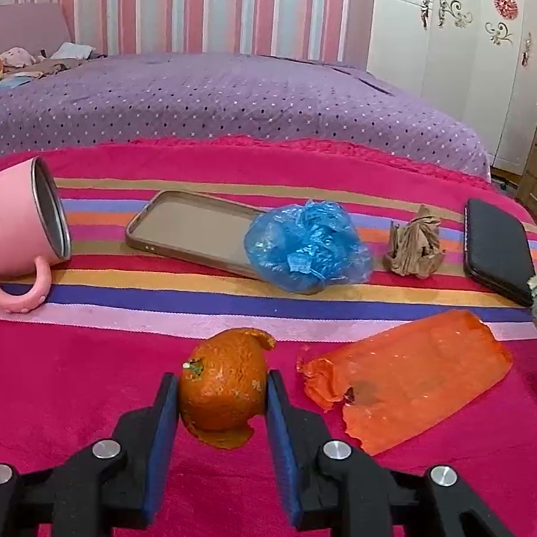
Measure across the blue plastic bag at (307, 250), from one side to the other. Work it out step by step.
Actual span ≈ 5.1 cm
Edge pixels: (296, 205), (317, 291)
Span in the image = √((317 - 296)² + (291 - 205)²) = 89 px
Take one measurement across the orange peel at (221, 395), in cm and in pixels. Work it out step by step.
Actual span ≈ 4.1 cm
Edge pixels: (212, 447), (233, 329)
Span in the image = √((233 - 212)² + (447 - 329)²) = 120 px
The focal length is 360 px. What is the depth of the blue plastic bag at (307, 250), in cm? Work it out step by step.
Depth = focal length · actual span / span in the image = 360 · 5.1 / 89 = 20.6 cm
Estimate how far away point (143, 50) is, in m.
2.283
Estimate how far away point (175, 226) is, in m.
0.267
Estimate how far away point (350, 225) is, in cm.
20.5
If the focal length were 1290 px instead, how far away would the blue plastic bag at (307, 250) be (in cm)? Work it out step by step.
Depth = focal length · actual span / span in the image = 1290 · 5.1 / 89 = 73.9 cm
